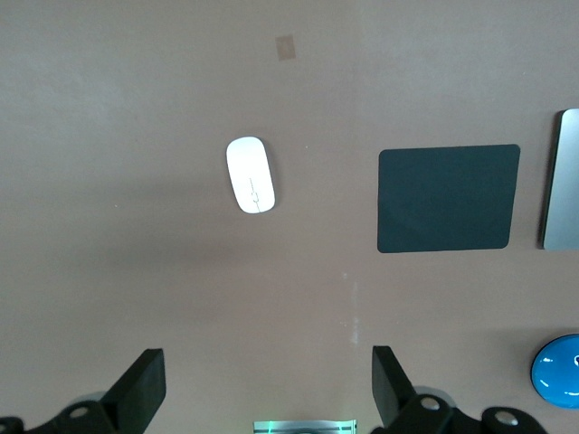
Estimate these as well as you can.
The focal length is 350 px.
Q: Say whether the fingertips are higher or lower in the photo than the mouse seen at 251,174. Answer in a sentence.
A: In the photo, the fingertips appear lower than the mouse seen at 251,174.
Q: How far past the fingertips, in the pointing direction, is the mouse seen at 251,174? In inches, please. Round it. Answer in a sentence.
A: The remaining forward travel before the fingers are even with the mouse seen at 251,174 is 14 in.
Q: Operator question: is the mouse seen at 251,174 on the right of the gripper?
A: no
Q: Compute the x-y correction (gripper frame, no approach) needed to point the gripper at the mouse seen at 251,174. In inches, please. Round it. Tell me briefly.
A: Shift 2 in to the left and 4 in up.
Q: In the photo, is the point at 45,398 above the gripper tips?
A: No.
